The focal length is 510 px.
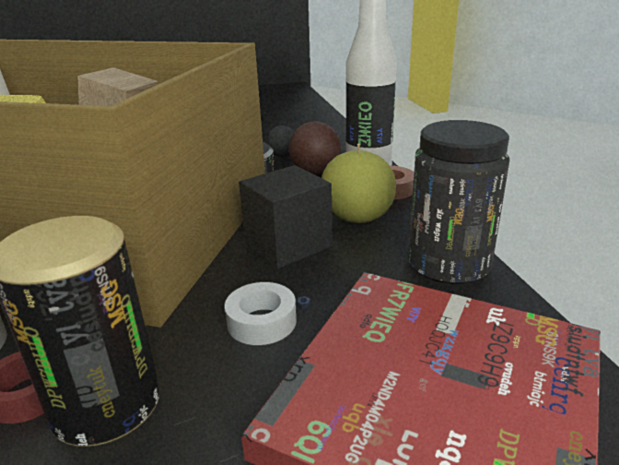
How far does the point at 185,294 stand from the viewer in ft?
1.422

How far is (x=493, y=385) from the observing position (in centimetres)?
30.3

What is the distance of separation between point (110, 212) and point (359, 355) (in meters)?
0.196

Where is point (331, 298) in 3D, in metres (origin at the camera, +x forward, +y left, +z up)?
(0.422, -0.018, -0.055)

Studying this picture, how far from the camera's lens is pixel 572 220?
188.1 cm

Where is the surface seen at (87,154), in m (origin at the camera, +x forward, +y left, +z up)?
(0.337, 0.145, 0.051)

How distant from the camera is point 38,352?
0.265 metres

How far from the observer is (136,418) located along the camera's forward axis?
0.306 meters

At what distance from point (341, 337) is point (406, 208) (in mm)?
254

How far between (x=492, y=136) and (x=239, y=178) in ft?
0.836

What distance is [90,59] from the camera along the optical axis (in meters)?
0.585

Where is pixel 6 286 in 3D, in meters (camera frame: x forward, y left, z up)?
(0.247, 0.144, -0.026)

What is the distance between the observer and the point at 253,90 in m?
0.545

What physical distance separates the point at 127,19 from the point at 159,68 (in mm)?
526

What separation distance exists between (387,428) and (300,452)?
0.049 metres

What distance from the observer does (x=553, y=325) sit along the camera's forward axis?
34.9 centimetres

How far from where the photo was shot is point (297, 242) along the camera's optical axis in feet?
1.529

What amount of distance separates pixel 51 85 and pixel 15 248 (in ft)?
1.396
